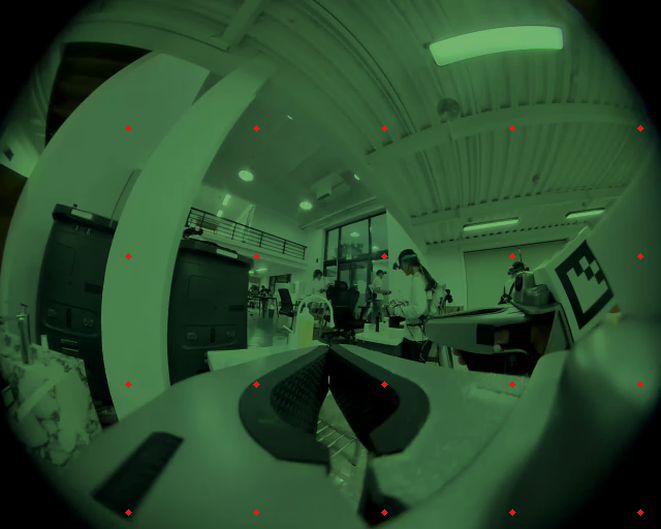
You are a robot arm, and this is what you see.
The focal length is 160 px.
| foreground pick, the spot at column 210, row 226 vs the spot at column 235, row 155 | spot at column 235, row 155 |
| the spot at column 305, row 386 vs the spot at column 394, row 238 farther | spot at column 394, row 238 |
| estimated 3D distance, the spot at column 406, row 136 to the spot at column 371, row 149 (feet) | 1.6 |
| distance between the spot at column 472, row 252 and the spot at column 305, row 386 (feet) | 19.2 |
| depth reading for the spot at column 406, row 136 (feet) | 4.7 |
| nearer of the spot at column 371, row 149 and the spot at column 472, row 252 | spot at column 371, row 149 |
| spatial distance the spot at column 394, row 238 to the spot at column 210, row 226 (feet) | 21.8 |
